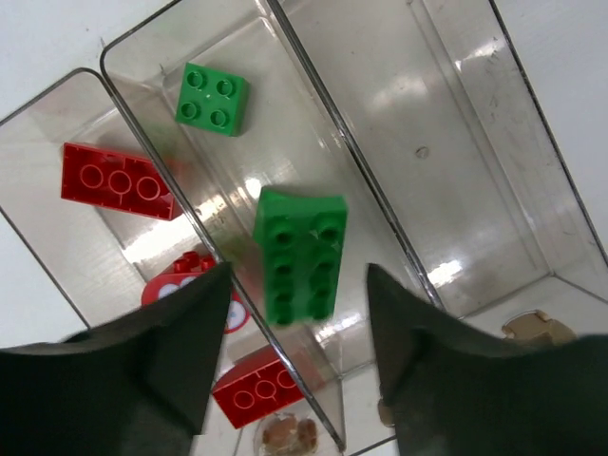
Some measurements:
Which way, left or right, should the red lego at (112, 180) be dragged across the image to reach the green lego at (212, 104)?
Right
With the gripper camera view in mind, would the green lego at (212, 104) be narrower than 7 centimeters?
Yes
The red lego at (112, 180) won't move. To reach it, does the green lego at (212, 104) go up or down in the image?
Down
